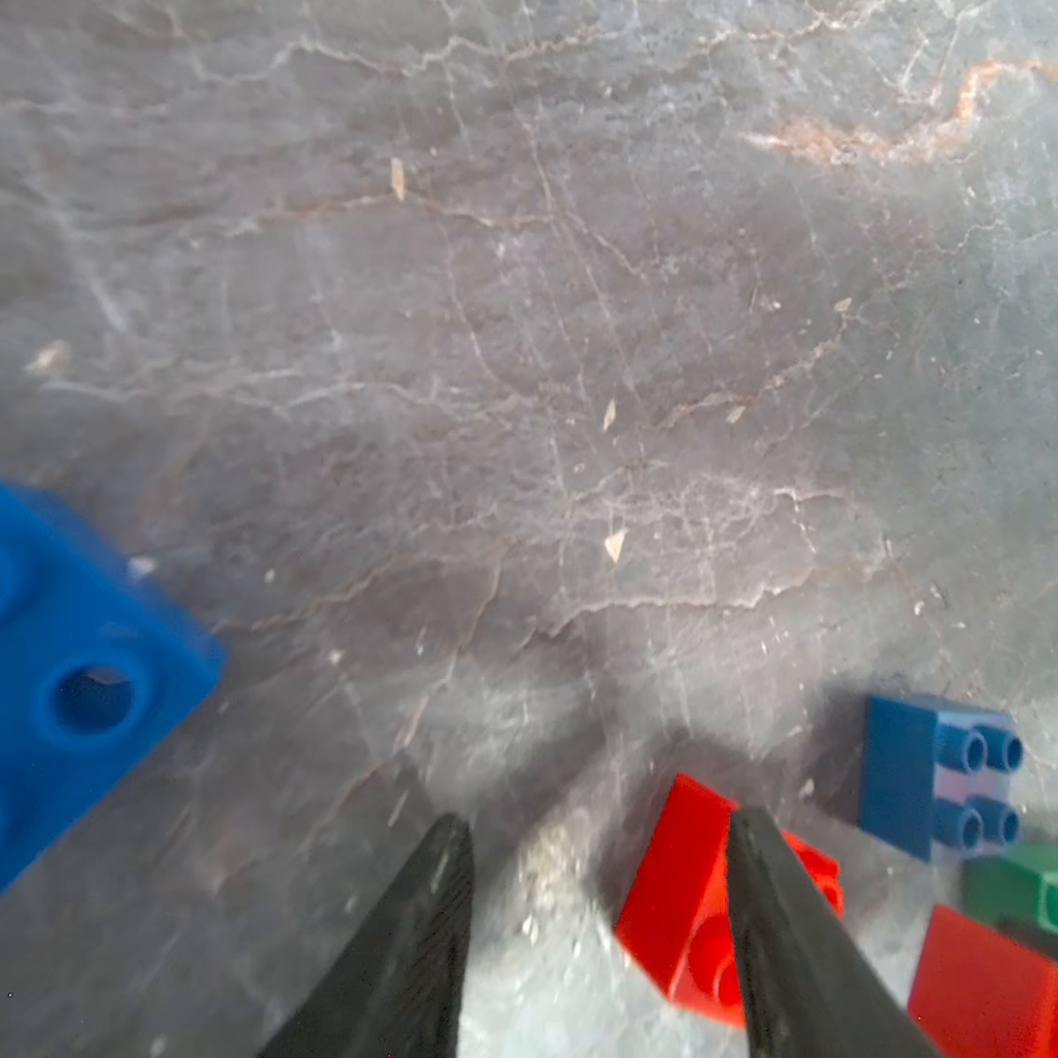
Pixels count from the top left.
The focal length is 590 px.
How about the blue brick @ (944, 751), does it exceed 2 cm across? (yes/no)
yes
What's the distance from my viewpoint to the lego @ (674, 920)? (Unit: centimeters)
10.6 cm or so.
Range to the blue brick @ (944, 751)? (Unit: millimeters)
It's roughly 139 mm from the lens.
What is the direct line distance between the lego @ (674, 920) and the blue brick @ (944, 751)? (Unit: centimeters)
Around 7.7 cm.
